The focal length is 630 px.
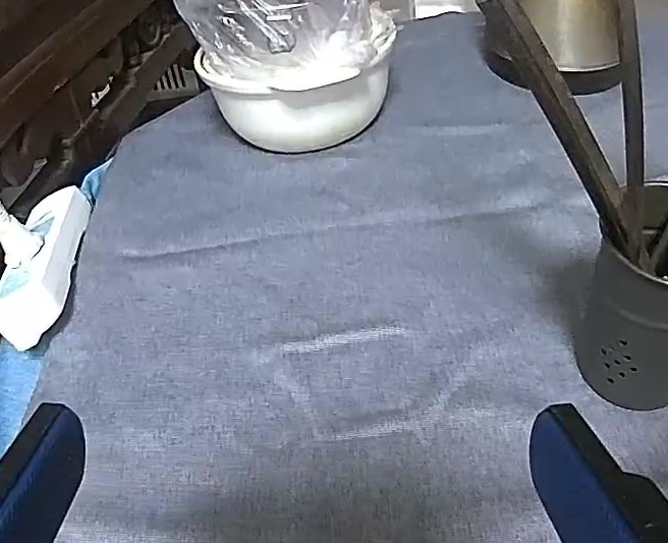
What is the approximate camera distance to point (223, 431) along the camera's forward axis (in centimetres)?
34.7

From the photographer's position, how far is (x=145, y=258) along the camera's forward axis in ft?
1.527

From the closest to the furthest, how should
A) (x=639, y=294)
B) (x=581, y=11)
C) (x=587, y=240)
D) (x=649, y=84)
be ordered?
(x=639, y=294)
(x=587, y=240)
(x=581, y=11)
(x=649, y=84)

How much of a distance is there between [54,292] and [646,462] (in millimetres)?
384

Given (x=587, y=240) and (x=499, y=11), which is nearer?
(x=499, y=11)

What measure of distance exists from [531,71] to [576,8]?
379 mm

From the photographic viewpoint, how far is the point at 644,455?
0.297 meters

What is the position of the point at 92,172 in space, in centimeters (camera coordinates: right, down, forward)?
(-23.5, -9.5, 57.2)

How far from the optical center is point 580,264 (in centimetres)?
40.6

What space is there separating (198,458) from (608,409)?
231 millimetres

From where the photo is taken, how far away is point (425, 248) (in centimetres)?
44.0

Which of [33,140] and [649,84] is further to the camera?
[649,84]

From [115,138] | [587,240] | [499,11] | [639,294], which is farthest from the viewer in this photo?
[115,138]

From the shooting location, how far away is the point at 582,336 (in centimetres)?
33.6

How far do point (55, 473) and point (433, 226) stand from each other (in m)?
0.386

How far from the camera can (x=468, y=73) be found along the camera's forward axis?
63.2 centimetres

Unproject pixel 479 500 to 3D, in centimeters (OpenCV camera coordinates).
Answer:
(7.4, 11.6, 29.6)

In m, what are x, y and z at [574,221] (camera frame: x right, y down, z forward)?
(0.178, -0.035, 0.438)

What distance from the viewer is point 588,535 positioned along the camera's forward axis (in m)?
0.090

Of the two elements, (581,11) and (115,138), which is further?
(115,138)

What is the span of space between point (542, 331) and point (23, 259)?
14.16 inches

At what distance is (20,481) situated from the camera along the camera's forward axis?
84 mm

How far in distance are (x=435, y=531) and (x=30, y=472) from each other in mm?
243
